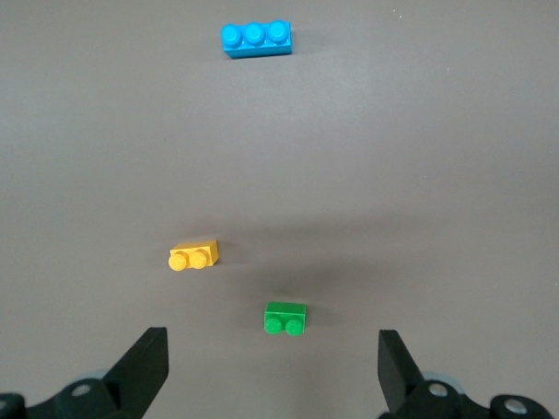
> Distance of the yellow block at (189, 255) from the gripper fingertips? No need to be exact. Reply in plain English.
0.39m.
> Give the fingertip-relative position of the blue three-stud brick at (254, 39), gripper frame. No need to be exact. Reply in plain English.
0.05m left, 0.25m up and 0.33m forward to get there.
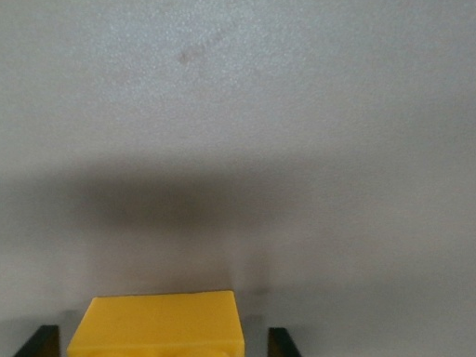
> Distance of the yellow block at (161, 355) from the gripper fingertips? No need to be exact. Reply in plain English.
0.05m.
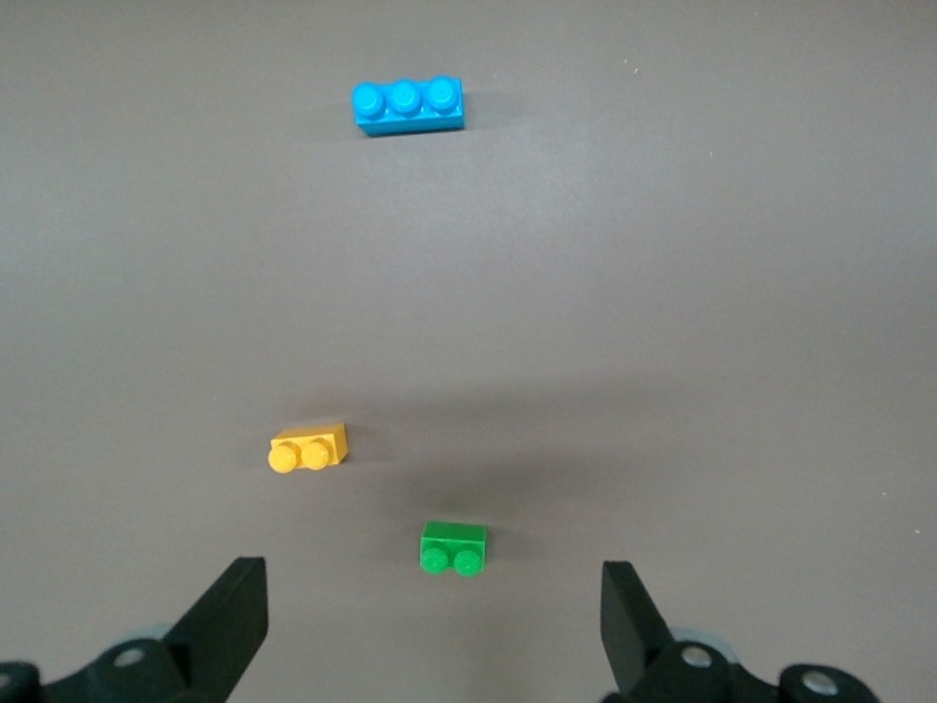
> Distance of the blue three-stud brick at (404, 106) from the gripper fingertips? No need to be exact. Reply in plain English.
0.42m.
